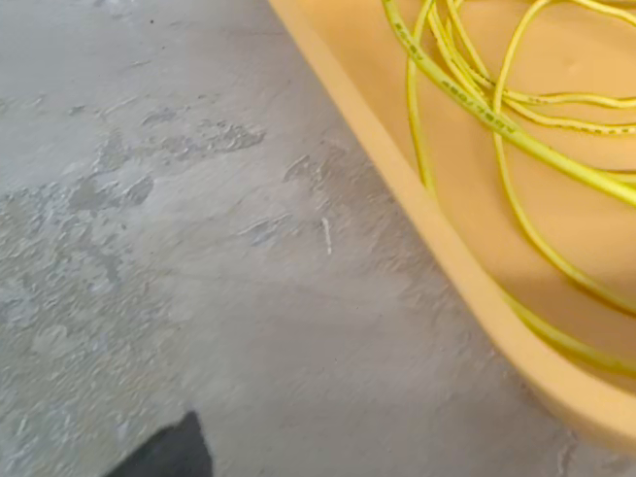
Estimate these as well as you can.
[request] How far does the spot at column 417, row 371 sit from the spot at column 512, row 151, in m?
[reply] 0.067m.
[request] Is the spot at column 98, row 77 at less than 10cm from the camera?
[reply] No.
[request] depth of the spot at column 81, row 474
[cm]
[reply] 19.8cm.
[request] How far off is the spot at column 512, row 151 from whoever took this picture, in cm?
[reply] 19.7cm.
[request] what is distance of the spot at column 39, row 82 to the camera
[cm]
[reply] 27.2cm.
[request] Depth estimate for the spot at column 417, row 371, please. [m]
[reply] 0.182m.
